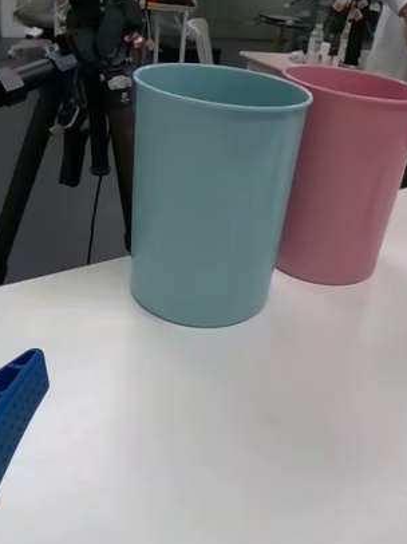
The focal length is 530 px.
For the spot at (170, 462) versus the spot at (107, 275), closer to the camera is the spot at (170, 462).
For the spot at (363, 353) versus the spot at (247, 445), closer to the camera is the spot at (247, 445).
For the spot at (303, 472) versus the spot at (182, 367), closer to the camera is the spot at (303, 472).
